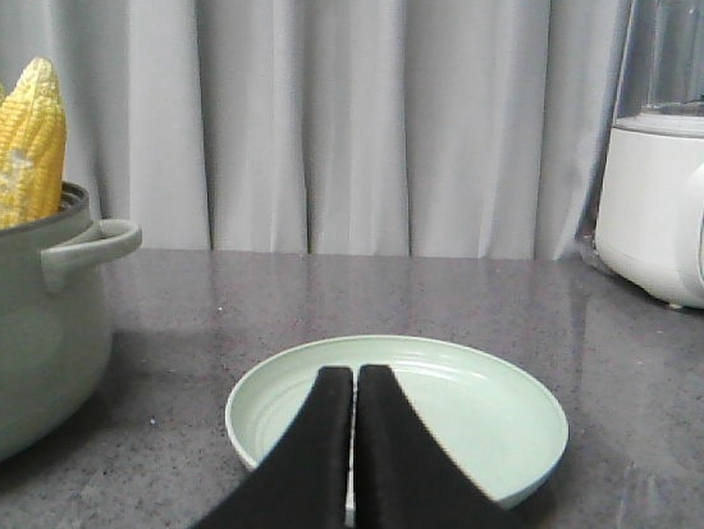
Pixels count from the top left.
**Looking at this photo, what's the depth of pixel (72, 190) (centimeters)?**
~43.2 cm.

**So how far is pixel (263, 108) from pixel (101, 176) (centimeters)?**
~21.9 cm.

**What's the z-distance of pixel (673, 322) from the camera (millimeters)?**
~582 mm.

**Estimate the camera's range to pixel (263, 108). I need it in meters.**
~0.749 m.

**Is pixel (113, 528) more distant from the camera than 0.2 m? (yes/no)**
Yes.

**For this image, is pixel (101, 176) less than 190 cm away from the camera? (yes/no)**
Yes.

